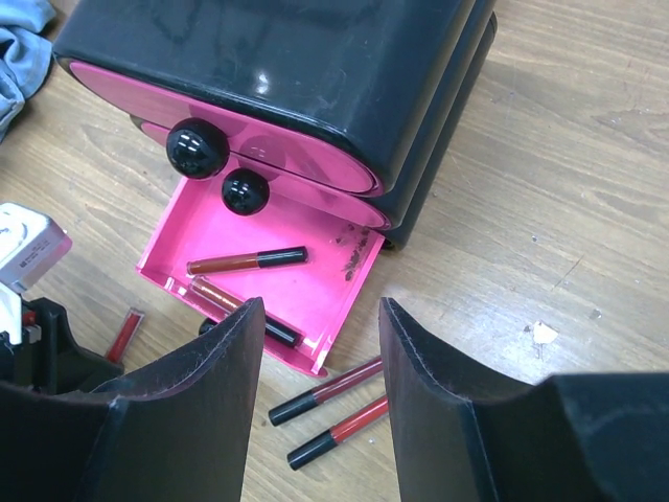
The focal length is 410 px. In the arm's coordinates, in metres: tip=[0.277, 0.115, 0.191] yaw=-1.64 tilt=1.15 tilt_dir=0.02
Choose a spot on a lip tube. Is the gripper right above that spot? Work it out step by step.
Lip tube: at (291, 255)
Spot straight below the gripper: (376, 339)
Offset right in the image ≈ -0.061 m
Offset up in the image ≈ 0.063 m
Image right, in the arm's axes = (cos(yaw), sin(yaw)) = (cos(-1.64), sin(-1.64)) = (-0.069, -0.998)
Image up, in the arm's axes = (-sin(yaw), cos(yaw)) = (0.998, -0.069)
Move = offset right × image right + offset up × image up = -0.061 × (-0.069, -0.998) + 0.063 × (0.998, -0.069) = (0.067, 0.057) m
Goal = tip + move = (0.277, 0.115) + (0.067, 0.057) = (0.344, 0.172) m
Length of the move = √(0.067² + 0.057²) = 0.088 m
Lined up (within 0.02 m)? 0.088 ≥ 0.02, so no
